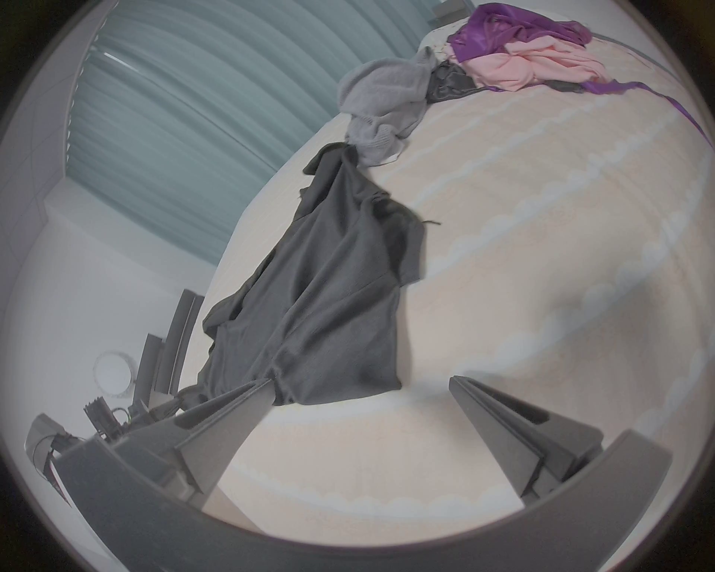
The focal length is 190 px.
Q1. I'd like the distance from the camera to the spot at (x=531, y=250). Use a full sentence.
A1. From where the picture was taken, the spot at (x=531, y=250) is about 94 millimeters away.

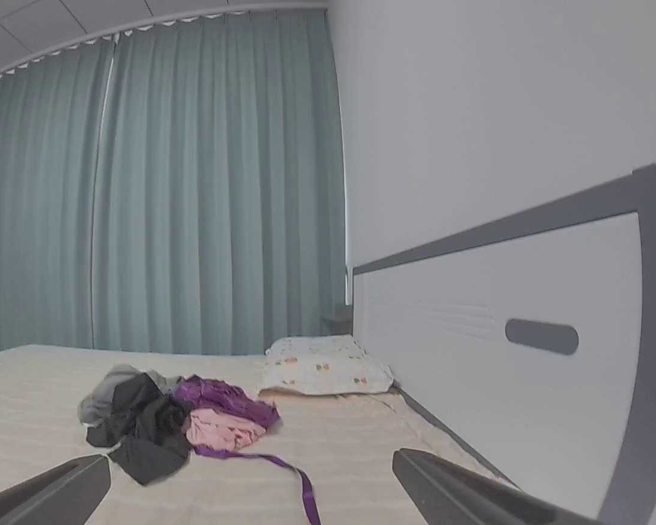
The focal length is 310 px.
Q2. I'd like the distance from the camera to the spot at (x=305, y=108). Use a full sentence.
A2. From where the picture was taken, the spot at (x=305, y=108) is about 2038 millimeters away.

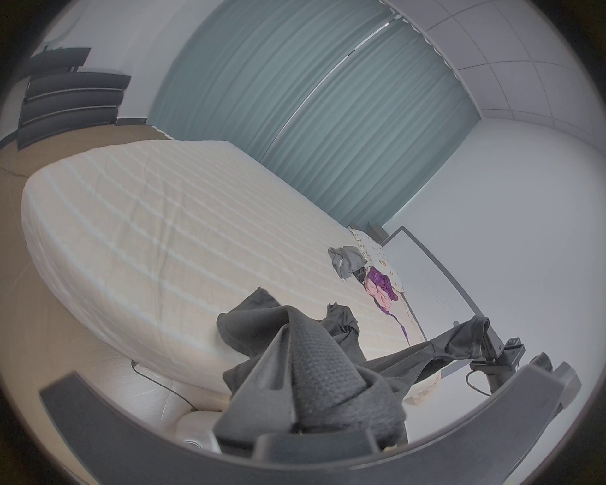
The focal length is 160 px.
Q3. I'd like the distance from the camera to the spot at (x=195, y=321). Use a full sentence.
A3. From where the picture was taken, the spot at (x=195, y=321) is about 253 millimeters away.

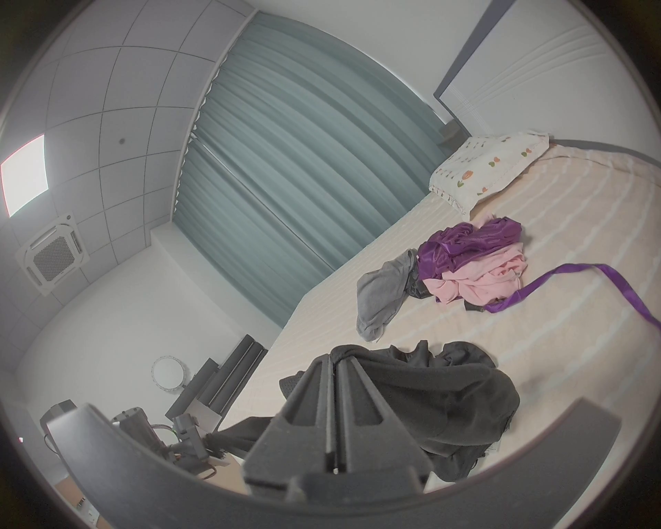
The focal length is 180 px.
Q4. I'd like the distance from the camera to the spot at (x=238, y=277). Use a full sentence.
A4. From where the picture was taken, the spot at (x=238, y=277) is about 2581 millimeters away.

